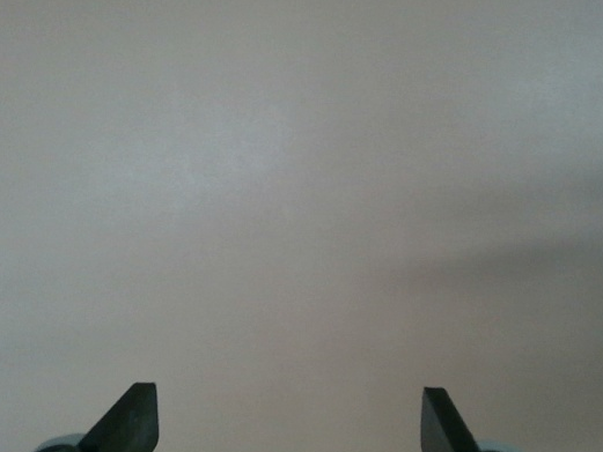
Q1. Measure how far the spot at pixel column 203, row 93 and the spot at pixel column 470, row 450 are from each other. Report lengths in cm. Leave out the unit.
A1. 55

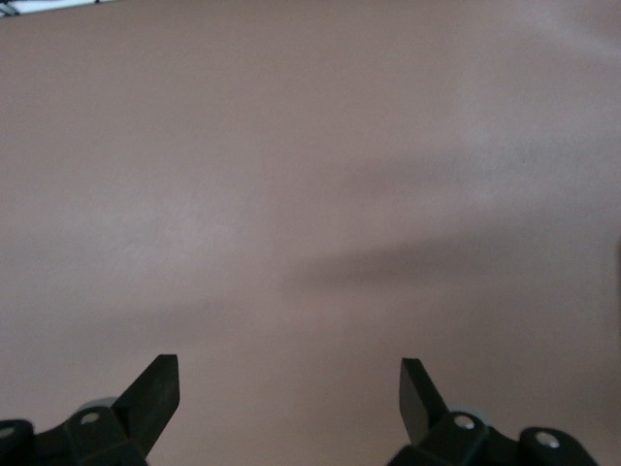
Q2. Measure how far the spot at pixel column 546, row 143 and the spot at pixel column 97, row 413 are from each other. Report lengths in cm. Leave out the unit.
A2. 39

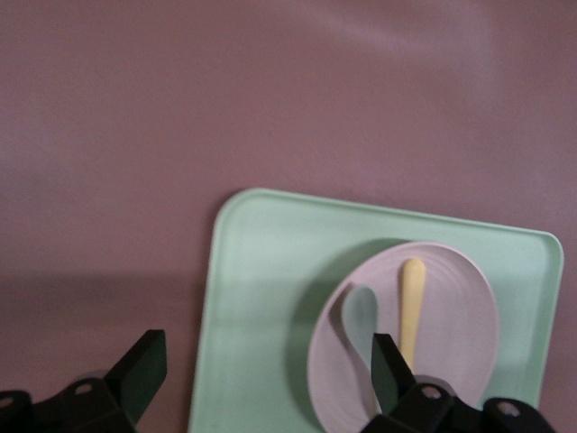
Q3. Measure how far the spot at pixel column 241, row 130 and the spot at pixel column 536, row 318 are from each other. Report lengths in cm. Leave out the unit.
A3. 37

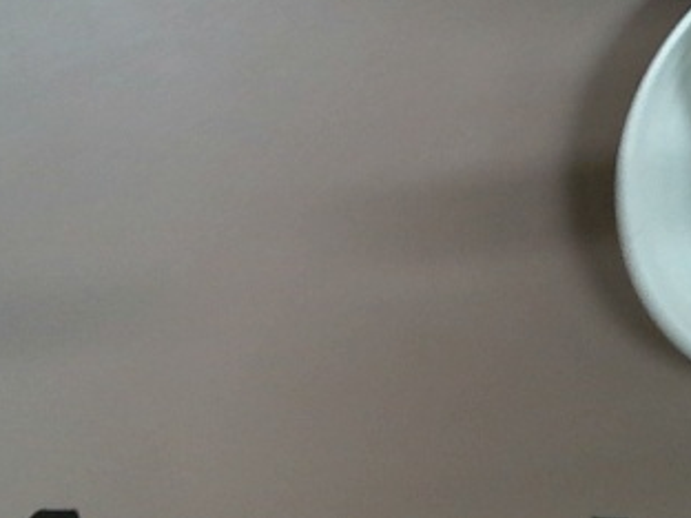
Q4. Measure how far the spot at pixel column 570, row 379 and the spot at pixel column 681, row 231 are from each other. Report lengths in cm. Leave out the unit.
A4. 8

